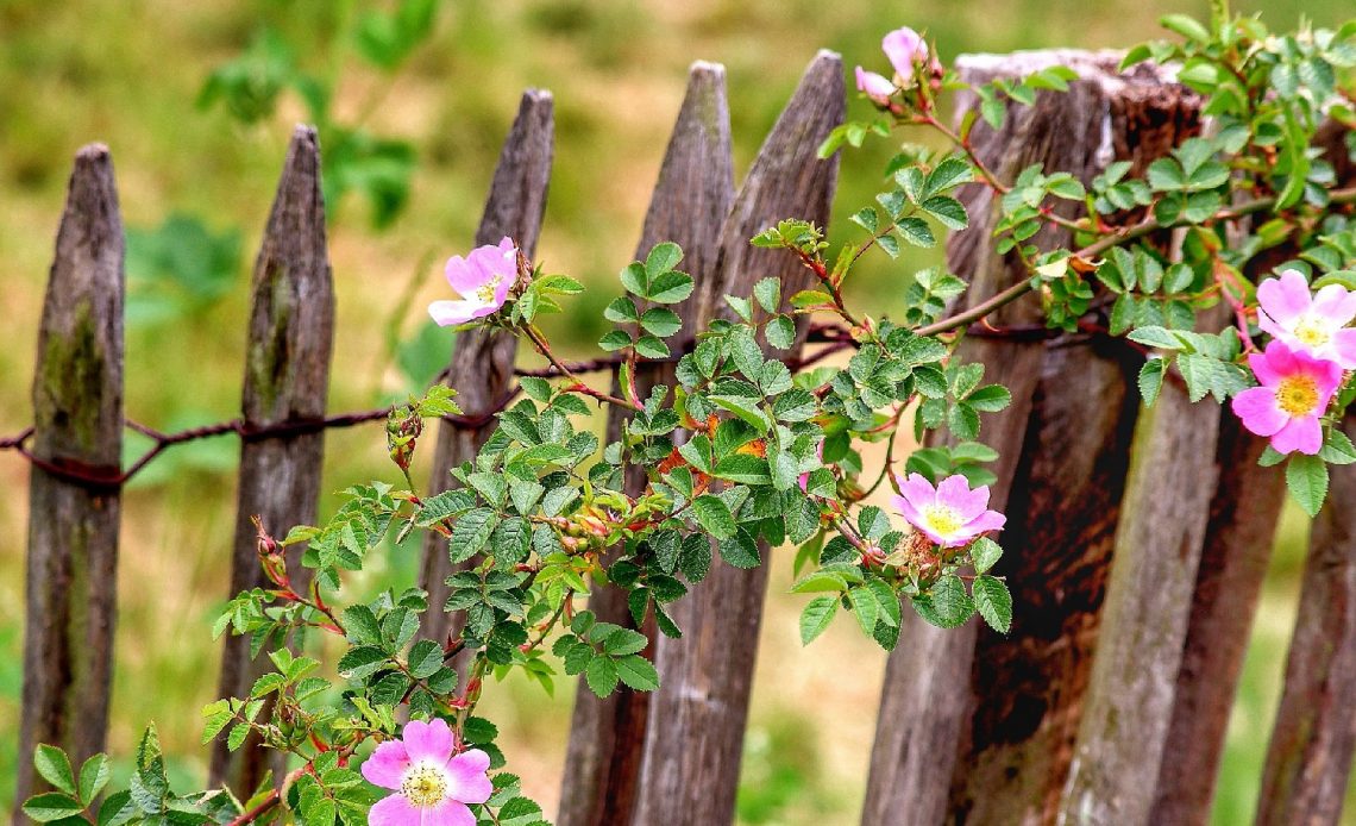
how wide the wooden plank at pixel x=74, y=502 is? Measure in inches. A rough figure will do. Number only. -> 2
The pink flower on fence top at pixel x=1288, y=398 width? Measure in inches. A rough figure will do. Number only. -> 2
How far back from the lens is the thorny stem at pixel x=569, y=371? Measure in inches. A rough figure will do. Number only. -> 37
